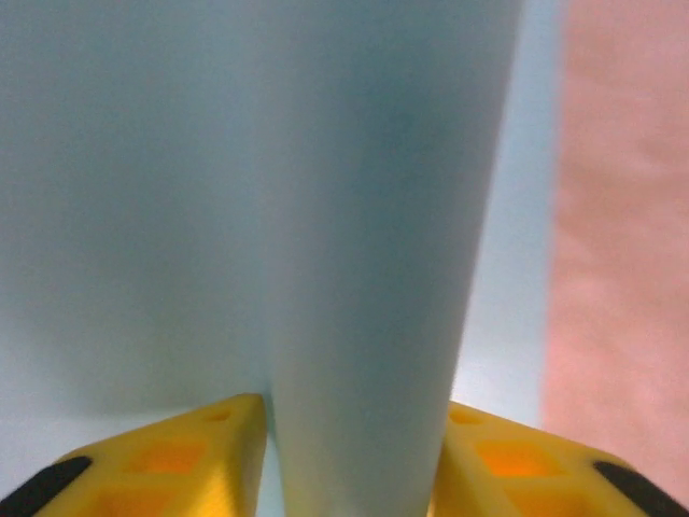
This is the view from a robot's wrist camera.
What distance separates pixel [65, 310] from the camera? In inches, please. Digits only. 3.3
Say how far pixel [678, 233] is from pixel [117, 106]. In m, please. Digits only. 0.131
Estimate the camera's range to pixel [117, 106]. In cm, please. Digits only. 7.3
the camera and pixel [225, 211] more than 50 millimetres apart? Yes
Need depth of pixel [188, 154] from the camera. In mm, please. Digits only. 78
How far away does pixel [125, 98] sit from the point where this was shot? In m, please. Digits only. 0.073
